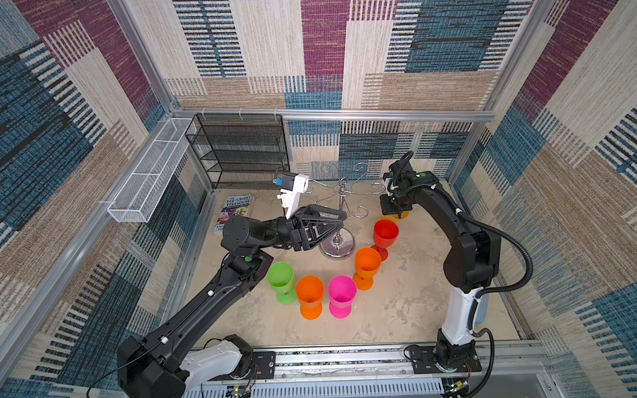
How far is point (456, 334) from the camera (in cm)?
63.0
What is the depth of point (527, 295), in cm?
82.8
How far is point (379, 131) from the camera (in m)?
1.077
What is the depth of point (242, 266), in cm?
51.3
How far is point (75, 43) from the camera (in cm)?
58.7
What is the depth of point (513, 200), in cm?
87.9
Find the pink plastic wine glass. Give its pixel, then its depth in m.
(341, 292), 0.797 m
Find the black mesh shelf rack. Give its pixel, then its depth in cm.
(250, 151), 112.4 cm
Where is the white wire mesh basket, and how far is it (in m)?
(133, 202), 0.711 m
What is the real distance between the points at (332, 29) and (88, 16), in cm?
63.2
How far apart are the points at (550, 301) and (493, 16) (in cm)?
86.6
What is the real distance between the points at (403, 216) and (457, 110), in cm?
48.3
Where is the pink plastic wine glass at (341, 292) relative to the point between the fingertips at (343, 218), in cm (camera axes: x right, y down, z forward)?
1.9, 24.9, 30.0
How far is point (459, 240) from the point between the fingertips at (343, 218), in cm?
24.6
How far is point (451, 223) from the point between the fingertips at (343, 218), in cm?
25.8
